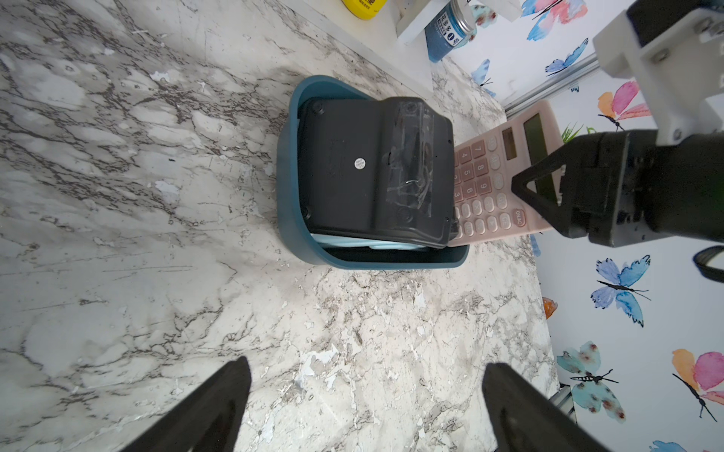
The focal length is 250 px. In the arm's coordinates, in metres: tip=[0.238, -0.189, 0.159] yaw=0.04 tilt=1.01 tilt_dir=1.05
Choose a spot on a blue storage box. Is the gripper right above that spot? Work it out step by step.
Blue storage box: pixel (322, 87)
Where the gripper would land: (245, 347)
Gap right in the picture ≈ 0.016 m
Gap up in the picture ≈ 0.204 m
Picture right, in the arm's axes = (cos(yaw), sin(yaw)) = (cos(0.04), sin(0.04)) = (0.999, 0.040)
Picture up, in the arm's axes = (-sin(yaw), cos(yaw)) = (-0.040, 0.999)
Move = gap right · picture right + gap up · picture up = 0.016 · (0.999, 0.040) + 0.204 · (-0.040, 0.999) = (0.008, 0.204) m
New position = tip + move = (0.238, -0.189) + (0.008, 0.204) = (0.246, 0.015) m
Distance to move = √(0.008² + 0.204²) = 0.204 m
Lined up (within 0.02 m)? 0.204 ≥ 0.02, so no
